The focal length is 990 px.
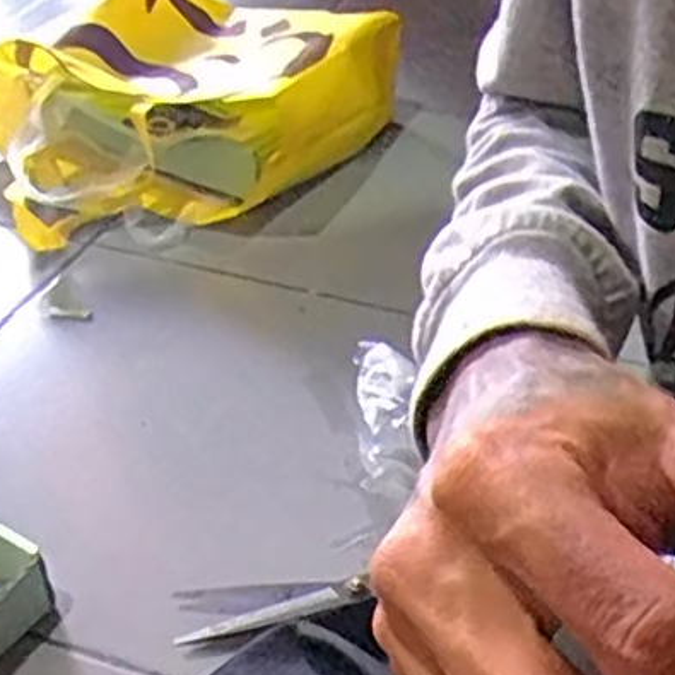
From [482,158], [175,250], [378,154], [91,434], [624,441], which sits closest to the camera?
[624,441]

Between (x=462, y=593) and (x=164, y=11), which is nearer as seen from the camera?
(x=462, y=593)

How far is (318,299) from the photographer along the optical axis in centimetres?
90.8

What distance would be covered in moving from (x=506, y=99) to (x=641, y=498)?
0.773 feet

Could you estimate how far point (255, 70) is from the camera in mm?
1040

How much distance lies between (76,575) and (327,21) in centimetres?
64.4

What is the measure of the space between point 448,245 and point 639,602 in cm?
17.7

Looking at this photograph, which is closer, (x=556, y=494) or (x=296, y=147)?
(x=556, y=494)

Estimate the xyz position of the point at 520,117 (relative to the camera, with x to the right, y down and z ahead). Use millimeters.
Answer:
(71, -86, 390)

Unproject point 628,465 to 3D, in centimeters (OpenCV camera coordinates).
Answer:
(6.0, 2.7, 20.5)

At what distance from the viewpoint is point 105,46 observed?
1044mm

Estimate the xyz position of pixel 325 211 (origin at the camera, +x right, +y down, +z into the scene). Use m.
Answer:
(-0.012, -0.125, 0.991)

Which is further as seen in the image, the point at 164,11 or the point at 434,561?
the point at 164,11

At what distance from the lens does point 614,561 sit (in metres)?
0.166

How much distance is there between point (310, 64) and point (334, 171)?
11.4 cm

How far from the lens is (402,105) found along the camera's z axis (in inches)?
43.21

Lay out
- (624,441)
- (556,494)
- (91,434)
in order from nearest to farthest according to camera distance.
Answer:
(556,494)
(624,441)
(91,434)

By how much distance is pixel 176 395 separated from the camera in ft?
2.787

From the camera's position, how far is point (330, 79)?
37.44 inches

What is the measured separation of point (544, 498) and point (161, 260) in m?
0.751

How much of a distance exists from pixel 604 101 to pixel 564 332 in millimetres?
81

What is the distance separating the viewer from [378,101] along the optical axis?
3.407 feet

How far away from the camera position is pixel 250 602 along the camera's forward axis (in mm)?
610
